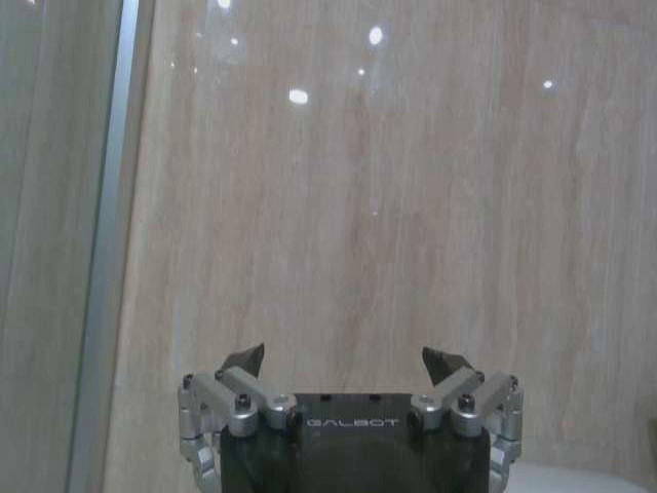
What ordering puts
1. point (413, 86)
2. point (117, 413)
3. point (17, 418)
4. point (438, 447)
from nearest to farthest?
point (438, 447) < point (17, 418) < point (117, 413) < point (413, 86)

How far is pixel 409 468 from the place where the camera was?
0.11 meters

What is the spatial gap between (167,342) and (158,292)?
2.25 inches

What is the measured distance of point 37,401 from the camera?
1.378ft

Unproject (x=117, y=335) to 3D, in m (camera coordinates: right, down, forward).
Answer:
(-0.312, 0.084, 0.480)

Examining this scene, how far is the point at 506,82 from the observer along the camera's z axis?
1.955 ft

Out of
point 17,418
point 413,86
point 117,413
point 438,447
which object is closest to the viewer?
point 438,447

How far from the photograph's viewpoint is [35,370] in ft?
1.43

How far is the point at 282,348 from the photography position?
51.4cm

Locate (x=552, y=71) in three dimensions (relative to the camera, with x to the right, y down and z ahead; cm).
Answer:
(40.1, -25.7, 61.0)

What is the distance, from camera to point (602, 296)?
0.60m

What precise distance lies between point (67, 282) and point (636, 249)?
0.93 m

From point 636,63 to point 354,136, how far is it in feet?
1.84

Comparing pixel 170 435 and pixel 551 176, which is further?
pixel 551 176

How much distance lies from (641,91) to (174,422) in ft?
3.03

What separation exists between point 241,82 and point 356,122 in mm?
190

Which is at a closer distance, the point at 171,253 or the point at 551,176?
the point at 171,253

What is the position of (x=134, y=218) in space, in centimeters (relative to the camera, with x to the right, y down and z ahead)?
(-29.5, -4.4, 49.3)

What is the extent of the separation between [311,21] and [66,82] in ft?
1.29

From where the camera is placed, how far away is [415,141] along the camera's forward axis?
0.57m

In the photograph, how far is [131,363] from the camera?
1.577 feet

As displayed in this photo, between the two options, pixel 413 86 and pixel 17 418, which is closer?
pixel 17 418

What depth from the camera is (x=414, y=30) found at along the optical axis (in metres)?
0.58
